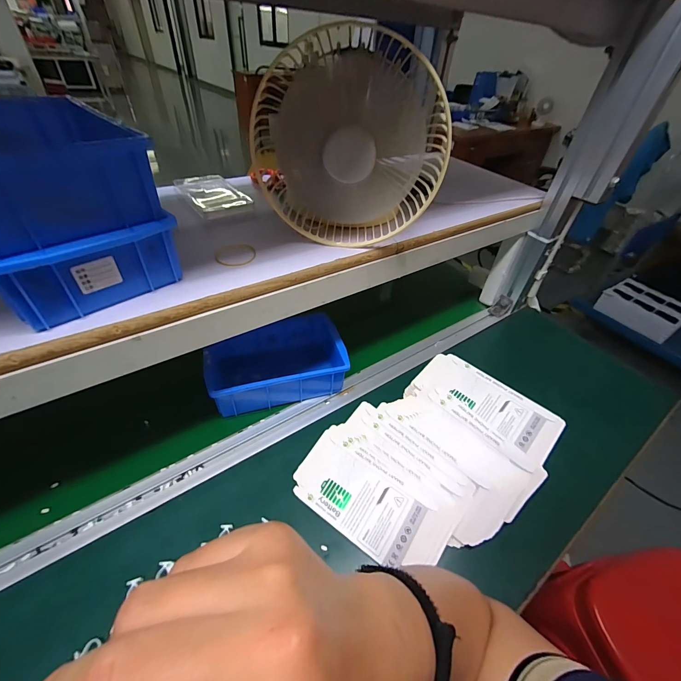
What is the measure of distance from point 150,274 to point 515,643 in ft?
1.33

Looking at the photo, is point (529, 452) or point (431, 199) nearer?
point (431, 199)

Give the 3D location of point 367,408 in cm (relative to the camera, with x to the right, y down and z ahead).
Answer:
(3.8, 9.4, 45.9)

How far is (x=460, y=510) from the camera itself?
37.6 cm

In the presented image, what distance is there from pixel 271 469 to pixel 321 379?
135mm

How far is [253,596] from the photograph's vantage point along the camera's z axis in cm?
10.1

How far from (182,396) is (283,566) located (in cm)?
44.1

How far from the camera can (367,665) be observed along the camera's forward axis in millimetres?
117

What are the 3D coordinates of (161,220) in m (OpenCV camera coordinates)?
(-0.150, -0.101, 0.270)

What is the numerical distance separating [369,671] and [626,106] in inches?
26.16

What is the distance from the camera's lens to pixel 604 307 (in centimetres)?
160.3

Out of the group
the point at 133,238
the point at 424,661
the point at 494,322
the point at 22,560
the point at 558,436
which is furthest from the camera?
the point at 494,322

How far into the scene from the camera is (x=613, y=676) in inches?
20.28

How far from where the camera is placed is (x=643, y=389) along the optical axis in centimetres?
56.2

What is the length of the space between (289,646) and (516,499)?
1.267 ft

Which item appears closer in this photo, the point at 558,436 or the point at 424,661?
the point at 424,661

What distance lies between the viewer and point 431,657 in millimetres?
159

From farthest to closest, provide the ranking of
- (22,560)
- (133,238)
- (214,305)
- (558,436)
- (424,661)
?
1. (558,436)
2. (22,560)
3. (214,305)
4. (133,238)
5. (424,661)

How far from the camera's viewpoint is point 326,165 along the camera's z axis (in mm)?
335

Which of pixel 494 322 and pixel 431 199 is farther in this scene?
pixel 494 322

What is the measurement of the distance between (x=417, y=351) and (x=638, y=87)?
0.47m

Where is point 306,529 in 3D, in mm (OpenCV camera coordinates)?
(-38, 212, 374)

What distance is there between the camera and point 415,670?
0.467 ft
